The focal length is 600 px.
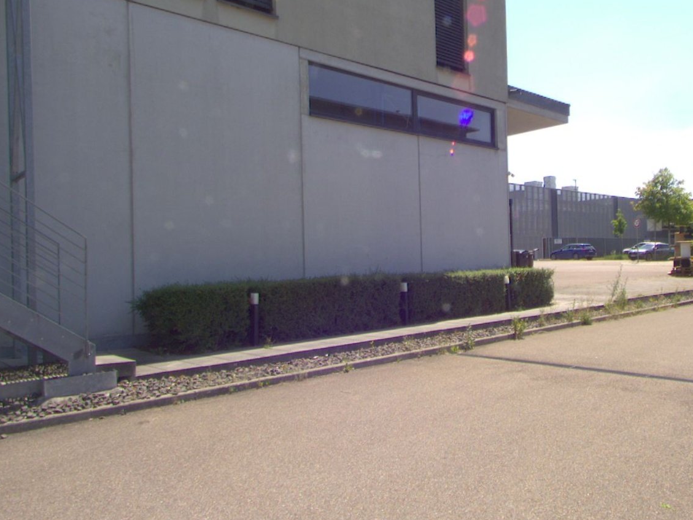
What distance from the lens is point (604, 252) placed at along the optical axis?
5930cm

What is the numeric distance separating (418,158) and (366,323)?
4108 millimetres

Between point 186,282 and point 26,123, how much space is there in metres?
2.90

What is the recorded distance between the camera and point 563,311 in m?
12.0

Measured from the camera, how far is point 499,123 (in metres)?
14.3

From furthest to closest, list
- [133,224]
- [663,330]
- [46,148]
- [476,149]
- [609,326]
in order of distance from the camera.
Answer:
1. [476,149]
2. [609,326]
3. [663,330]
4. [133,224]
5. [46,148]

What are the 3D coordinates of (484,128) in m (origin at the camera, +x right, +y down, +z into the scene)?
(3.43, -3.12, 14.53)

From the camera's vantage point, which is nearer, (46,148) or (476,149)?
(46,148)

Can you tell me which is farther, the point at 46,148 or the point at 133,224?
the point at 133,224

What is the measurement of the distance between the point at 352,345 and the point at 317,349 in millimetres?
571

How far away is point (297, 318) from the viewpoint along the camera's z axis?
932 centimetres

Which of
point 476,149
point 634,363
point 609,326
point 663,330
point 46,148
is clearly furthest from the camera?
point 476,149

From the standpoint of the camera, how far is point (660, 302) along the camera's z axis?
14.0 meters

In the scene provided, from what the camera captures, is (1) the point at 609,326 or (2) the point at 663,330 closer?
(2) the point at 663,330

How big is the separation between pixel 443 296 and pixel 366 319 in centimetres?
187

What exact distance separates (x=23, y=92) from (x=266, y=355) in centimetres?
415

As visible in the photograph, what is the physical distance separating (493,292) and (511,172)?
3.78 m

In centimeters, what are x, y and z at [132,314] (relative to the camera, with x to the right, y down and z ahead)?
(-299, 74, 909)

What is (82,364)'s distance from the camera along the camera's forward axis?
6.56m

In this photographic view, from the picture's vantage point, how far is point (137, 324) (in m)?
9.17

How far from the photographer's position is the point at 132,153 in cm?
914

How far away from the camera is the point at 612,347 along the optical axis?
8.67 m

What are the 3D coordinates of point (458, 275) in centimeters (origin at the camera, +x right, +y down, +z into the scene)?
(218, 30, 1146)
